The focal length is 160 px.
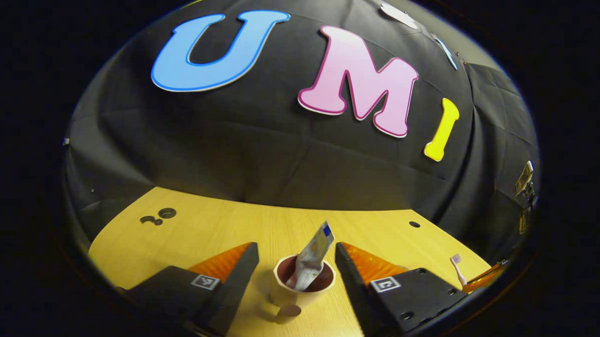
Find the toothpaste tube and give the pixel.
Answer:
(313,259)

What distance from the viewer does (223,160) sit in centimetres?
35.8

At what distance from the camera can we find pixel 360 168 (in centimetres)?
43.1

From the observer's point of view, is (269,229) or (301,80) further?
(269,229)

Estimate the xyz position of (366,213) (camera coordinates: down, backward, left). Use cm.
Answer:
(18.1, -51.1, -23.7)

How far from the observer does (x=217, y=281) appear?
0.06 m

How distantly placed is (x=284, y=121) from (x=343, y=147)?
0.532 feet

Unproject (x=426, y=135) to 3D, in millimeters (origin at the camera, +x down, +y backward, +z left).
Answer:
(-137, -418, -439)

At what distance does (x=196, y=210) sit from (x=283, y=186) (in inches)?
9.84

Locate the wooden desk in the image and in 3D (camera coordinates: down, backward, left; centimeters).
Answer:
(220, 230), at (15.4, -29.7, 17.6)

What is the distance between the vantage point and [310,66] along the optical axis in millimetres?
285

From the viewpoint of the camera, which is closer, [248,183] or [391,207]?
[248,183]

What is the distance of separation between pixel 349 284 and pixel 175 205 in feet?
1.47

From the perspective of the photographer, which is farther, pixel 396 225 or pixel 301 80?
pixel 396 225

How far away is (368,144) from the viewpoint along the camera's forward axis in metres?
0.40

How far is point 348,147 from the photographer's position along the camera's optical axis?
1.287 feet

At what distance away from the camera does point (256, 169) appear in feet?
1.26

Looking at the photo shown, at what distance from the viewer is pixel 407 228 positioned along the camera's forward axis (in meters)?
0.43

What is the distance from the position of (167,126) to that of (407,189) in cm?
80.5

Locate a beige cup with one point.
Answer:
(298, 298)
